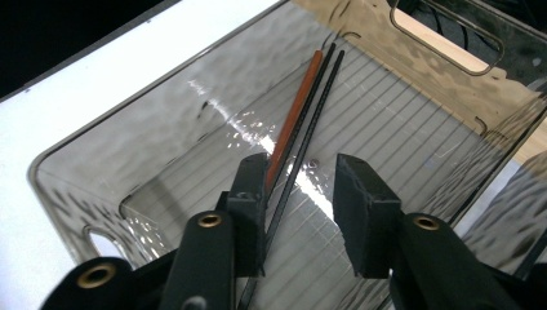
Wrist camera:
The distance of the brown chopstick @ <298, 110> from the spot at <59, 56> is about 24.1 cm.
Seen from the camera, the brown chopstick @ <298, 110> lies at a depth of 22.9 cm.
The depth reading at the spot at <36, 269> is 18.6 cm.
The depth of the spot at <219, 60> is 17.8 cm.
